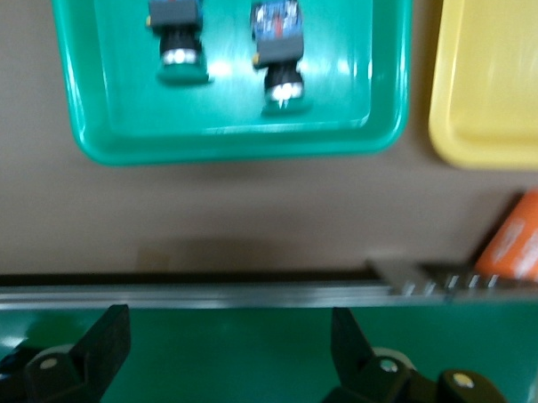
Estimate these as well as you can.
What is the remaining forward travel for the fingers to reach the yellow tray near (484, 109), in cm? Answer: 12.1 centimetres
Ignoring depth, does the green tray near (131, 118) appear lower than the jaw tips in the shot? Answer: no
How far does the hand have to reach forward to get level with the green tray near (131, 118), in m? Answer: 0.128 metres
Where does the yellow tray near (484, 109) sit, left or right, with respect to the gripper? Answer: right
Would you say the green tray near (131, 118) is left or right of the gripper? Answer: left
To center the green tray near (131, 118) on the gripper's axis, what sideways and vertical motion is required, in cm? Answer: left: 9.0 centimetres, up: 10.4 centimetres
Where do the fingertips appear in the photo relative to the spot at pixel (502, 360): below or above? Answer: above
